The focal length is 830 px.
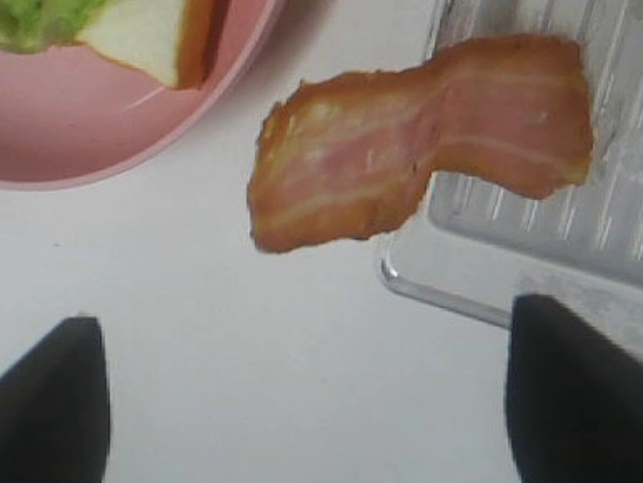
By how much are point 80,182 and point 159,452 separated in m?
0.11

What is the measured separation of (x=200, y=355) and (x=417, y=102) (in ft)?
0.50

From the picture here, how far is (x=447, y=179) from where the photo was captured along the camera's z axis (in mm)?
278

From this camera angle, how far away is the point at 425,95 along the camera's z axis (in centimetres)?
20.9

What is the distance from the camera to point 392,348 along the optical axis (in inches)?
11.69

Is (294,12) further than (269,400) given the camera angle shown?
No

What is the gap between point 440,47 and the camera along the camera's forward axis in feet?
0.88

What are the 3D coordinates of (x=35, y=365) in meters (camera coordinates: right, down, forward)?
(-0.034, 0.015, 0.101)

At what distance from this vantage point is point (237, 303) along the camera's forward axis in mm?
308

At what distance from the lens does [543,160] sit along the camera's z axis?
24.8 centimetres

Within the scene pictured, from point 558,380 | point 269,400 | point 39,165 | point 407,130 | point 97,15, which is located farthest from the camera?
point 269,400

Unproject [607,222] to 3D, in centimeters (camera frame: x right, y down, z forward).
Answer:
(9.0, -0.6, 26.8)

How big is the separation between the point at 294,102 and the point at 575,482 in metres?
0.11

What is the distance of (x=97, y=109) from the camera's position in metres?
0.29

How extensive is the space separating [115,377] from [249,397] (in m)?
0.06

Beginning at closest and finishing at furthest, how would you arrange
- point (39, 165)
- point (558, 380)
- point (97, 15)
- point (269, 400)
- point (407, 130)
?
point (558, 380) < point (407, 130) < point (97, 15) < point (39, 165) < point (269, 400)

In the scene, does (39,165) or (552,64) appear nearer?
(552,64)

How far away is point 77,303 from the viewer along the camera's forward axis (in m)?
0.33

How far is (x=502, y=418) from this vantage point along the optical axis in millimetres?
293

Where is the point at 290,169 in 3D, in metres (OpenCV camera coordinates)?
(-0.007, -0.017, 0.195)

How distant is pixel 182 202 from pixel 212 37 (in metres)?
0.06

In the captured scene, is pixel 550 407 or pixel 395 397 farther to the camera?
pixel 395 397
